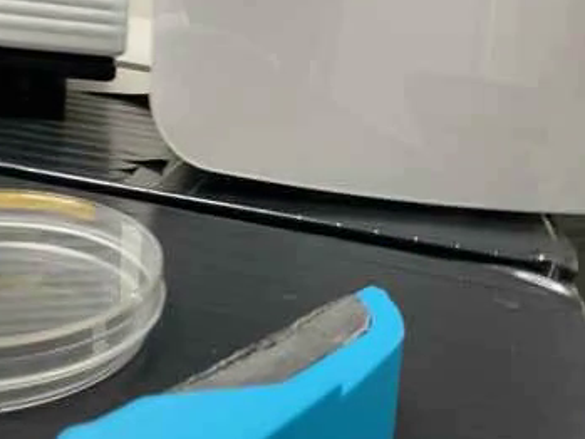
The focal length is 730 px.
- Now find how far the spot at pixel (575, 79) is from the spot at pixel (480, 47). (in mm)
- 39 millimeters
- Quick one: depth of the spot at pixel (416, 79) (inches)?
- 11 inches
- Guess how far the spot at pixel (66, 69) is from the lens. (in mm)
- 395 millimeters
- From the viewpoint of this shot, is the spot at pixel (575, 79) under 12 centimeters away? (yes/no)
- No
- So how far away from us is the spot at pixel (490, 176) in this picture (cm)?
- 30 centimeters
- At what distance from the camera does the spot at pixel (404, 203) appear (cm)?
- 31 centimeters
